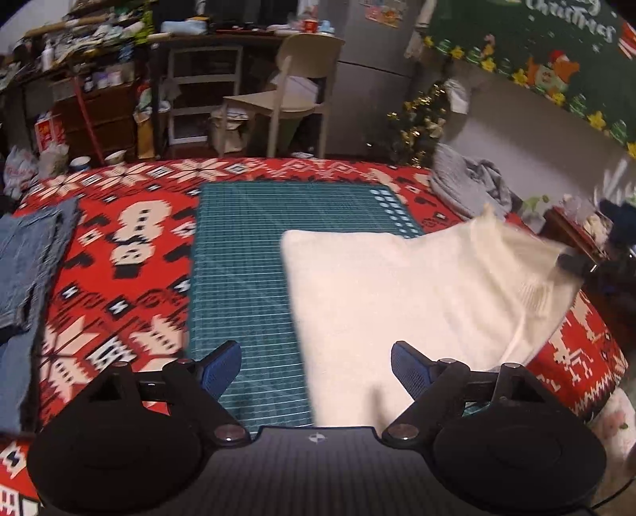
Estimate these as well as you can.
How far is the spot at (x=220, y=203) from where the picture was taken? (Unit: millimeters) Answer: 358 millimeters
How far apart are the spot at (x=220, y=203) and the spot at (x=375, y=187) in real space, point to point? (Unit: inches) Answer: 9.7 inches
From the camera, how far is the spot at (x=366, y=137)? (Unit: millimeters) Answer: 1673 millimeters
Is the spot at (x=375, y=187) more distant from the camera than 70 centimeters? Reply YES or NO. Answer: NO
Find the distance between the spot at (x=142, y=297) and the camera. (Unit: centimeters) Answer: 23.9 centimeters
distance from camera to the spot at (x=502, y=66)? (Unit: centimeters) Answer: 80.4 centimeters
